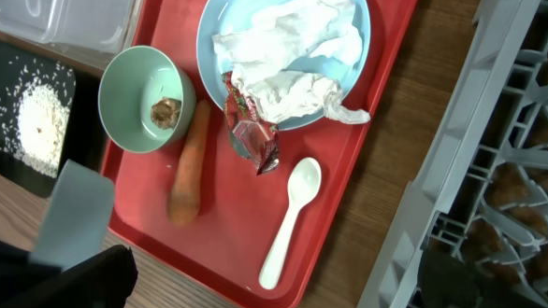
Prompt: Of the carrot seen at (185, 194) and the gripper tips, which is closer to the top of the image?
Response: the carrot seen at (185, 194)

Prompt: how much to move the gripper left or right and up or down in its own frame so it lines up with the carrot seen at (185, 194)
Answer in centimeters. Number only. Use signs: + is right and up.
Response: [-10.0, -11.4]

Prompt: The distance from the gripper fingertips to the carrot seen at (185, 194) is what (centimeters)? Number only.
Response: 26.2

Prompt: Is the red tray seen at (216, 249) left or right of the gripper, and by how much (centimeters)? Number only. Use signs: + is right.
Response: -7.2

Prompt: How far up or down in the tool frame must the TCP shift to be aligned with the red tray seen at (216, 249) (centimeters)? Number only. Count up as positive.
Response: -19.0

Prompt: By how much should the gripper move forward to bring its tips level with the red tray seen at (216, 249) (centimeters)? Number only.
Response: 21.1

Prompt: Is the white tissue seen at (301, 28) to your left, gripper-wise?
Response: no

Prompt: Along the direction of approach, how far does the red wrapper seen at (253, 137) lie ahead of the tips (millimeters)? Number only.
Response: 211

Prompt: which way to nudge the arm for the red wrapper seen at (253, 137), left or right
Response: left

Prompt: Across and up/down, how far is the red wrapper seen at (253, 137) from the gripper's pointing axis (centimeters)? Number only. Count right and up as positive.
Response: [-2.2, -4.4]

